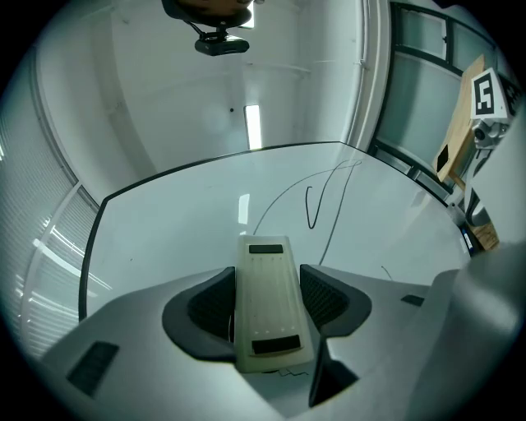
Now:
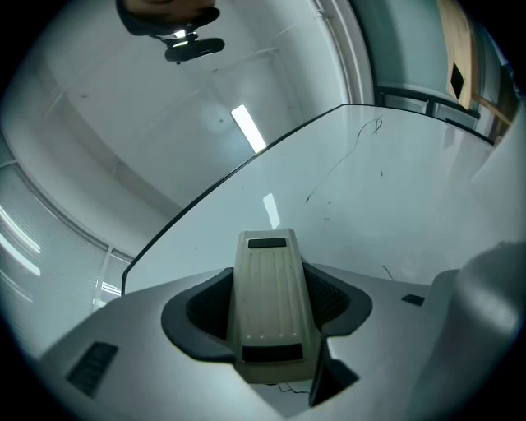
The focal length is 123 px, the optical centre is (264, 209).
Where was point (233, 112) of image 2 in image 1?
[247, 107]
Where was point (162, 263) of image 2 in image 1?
[174, 192]
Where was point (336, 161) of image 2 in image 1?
[322, 173]
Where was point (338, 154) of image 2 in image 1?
[324, 170]
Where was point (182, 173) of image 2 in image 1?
[174, 140]
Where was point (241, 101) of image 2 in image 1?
[257, 101]
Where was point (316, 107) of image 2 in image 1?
[317, 134]
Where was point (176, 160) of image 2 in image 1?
[174, 125]
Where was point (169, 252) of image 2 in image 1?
[184, 186]
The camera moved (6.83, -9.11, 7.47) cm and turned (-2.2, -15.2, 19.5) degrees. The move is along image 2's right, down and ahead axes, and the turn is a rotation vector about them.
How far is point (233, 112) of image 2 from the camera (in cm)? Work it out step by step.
Match in image 1: (247, 107)
Lens distortion: too large to triangulate
Estimated depth ≈ 115.1 cm
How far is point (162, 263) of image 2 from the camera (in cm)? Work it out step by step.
Match in image 1: (174, 192)
Lens distortion: too large to triangulate
Estimated depth ≈ 18.1 cm
